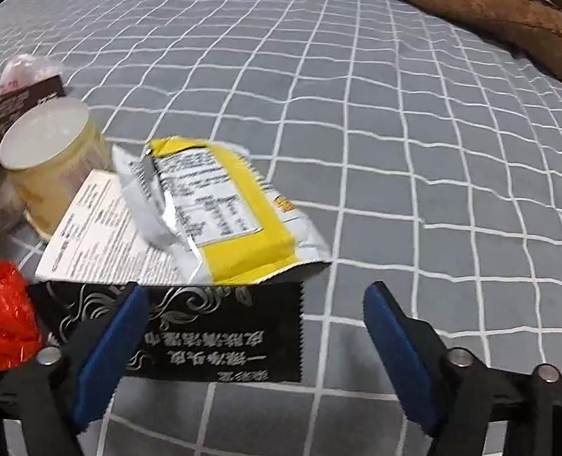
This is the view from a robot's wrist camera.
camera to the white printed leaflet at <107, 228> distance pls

146 millimeters

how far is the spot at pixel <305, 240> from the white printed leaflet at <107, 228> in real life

98 millimeters

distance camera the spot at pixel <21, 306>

136 millimeters

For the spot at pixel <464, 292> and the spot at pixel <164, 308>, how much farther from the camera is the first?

56 millimeters

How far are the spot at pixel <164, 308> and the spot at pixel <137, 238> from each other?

40 millimeters

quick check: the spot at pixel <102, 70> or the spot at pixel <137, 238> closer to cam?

the spot at pixel <137, 238>

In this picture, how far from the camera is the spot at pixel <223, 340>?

134 millimeters

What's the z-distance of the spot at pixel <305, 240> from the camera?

174 millimeters

